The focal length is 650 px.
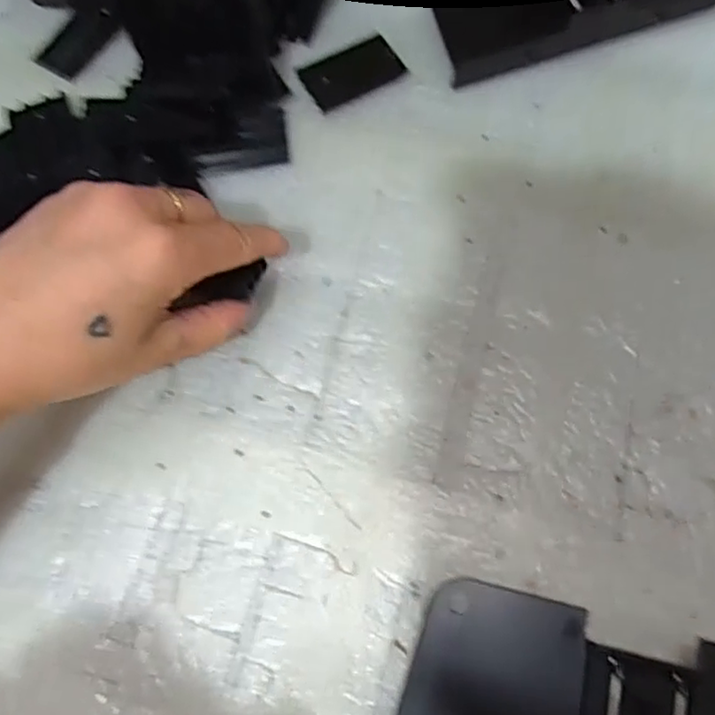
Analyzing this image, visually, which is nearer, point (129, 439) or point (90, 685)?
point (90, 685)

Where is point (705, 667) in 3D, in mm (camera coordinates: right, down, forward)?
(127, 113, 235)

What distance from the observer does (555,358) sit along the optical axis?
301mm

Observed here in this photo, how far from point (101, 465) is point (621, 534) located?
0.23 m

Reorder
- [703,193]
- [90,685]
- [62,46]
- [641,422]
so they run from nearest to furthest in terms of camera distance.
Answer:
[90,685]
[641,422]
[703,193]
[62,46]

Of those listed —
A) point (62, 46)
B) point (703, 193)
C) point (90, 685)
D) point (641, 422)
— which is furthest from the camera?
point (62, 46)

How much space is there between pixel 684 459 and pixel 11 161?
1.209ft

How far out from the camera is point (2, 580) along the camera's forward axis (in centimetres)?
27.6

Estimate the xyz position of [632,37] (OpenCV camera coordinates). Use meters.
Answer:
(0.155, -0.180, 0.363)

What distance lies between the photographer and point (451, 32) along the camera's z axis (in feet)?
1.16

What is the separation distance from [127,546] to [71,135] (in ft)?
0.72

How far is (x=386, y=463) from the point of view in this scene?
11.35 inches

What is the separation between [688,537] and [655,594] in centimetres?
2.8

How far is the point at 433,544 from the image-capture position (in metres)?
0.28

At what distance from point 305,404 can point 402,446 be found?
0.160ft

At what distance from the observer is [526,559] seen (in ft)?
0.89

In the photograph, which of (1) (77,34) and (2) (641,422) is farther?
(1) (77,34)

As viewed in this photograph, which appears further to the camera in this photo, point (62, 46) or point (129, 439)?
point (62, 46)

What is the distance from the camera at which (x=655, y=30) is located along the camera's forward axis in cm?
36.4

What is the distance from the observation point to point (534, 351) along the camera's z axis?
303 millimetres

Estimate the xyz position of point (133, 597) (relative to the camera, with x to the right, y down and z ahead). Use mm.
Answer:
(-95, 101, 272)

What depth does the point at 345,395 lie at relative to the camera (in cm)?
30.1

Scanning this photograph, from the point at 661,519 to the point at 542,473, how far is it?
0.05m
